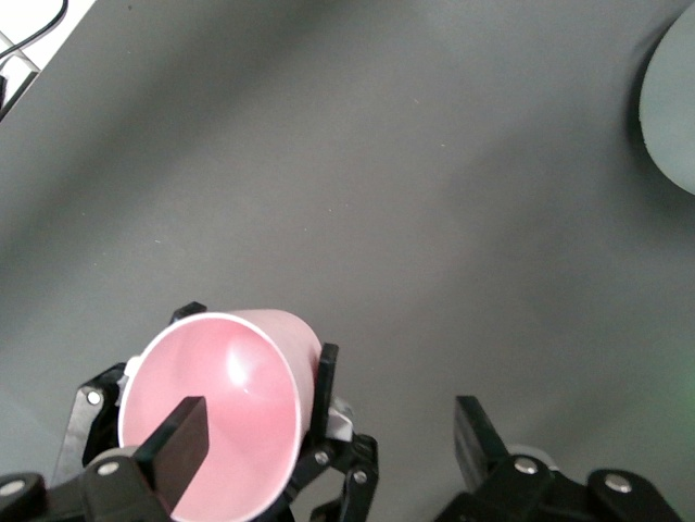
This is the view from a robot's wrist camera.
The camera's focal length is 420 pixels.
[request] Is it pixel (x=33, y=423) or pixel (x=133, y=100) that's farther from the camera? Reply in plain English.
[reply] In terms of distance to the camera, between pixel (x=33, y=423) and pixel (x=133, y=100) the larger belongs to pixel (x=33, y=423).
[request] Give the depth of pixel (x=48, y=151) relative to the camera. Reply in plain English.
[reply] The z-distance from the camera to pixel (x=48, y=151) is 55.3 centimetres.
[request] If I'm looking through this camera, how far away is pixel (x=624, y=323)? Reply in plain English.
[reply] The camera depth at pixel (x=624, y=323) is 57.2 centimetres.
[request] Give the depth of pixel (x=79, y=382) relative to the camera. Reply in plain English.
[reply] Along the camera's viewing axis, pixel (x=79, y=382) is 65.0 centimetres out.
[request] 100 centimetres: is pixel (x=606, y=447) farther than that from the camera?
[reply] no
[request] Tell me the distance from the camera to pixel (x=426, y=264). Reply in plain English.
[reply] The camera sees pixel (x=426, y=264) at a depth of 56.7 centimetres.
